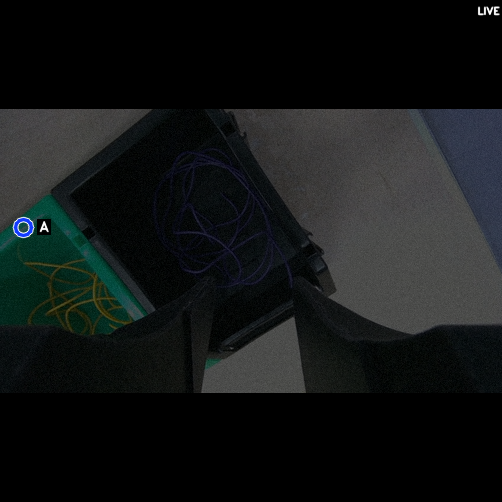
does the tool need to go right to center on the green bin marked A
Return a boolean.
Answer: False
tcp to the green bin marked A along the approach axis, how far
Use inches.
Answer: Approximately 1.5 inches.
